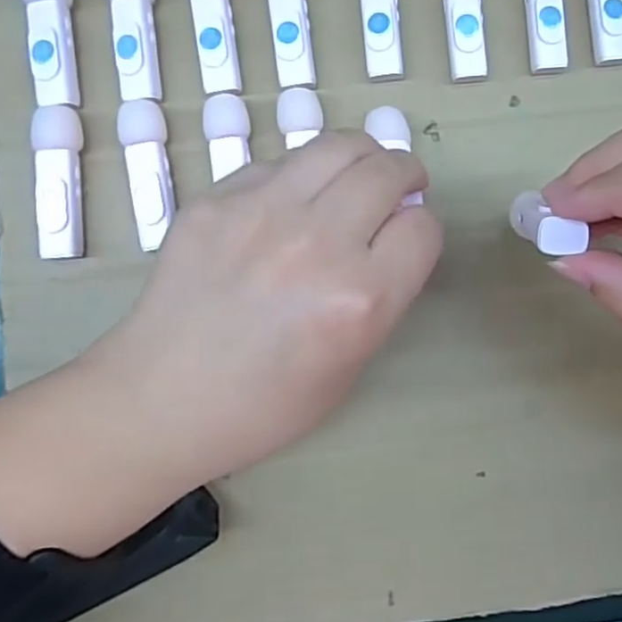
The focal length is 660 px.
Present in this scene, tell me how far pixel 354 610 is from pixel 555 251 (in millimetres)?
179

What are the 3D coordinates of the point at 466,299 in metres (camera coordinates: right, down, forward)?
(0.069, -0.005, 0.286)

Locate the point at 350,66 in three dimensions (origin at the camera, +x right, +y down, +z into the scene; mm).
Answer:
(18, -112, 288)

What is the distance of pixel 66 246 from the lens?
28.5cm

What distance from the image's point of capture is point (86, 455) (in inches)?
8.26

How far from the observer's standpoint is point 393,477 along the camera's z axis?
0.290 metres

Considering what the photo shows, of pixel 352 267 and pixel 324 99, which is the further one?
pixel 324 99

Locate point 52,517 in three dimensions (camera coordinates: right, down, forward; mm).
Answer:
(-73, 57, 210)

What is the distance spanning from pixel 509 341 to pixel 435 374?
0.035 metres

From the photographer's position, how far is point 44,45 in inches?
10.97

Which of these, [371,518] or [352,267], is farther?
[371,518]

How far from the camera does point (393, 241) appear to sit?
0.656 ft

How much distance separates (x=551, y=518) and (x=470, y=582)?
4.3 cm

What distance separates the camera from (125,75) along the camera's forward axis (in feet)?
0.926

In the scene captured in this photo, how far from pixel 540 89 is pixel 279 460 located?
201 mm

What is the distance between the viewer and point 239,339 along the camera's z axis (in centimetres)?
19.9

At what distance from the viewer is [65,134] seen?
28.3 cm

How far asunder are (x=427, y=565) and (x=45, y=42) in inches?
10.75

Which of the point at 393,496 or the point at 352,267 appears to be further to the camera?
the point at 393,496

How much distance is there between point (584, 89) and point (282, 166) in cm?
15.9

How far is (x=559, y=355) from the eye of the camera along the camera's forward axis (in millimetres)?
278
